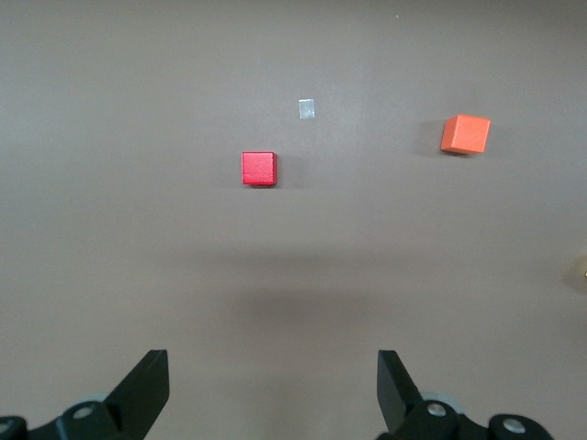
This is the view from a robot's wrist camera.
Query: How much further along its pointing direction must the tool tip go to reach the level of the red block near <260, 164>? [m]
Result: 0.388 metres
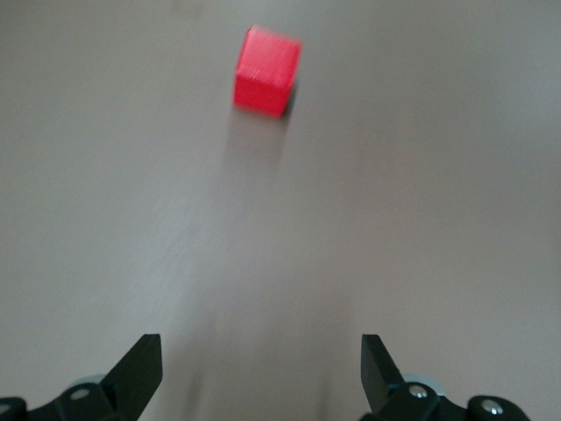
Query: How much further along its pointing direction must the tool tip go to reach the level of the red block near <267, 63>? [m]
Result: 0.140 metres
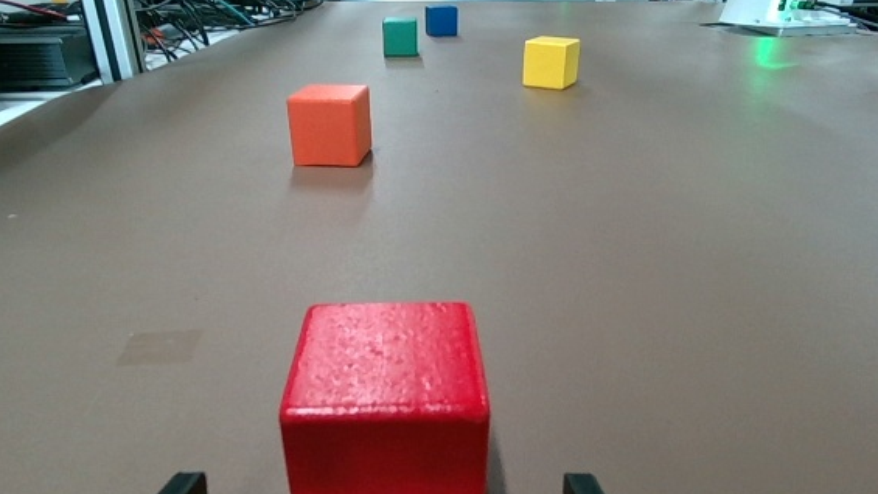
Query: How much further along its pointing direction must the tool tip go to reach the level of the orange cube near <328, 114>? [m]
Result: 0.271 metres
